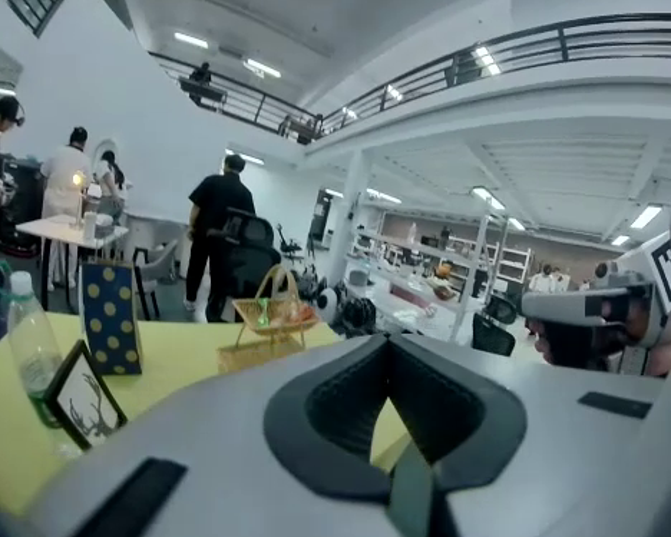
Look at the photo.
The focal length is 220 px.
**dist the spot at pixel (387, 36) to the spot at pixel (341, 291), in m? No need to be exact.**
4.87 meters

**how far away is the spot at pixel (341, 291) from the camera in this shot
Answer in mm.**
2668 millimeters

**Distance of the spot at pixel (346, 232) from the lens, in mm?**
3143 millimeters

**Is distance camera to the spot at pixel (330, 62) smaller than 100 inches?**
no

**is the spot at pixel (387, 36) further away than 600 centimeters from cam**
no

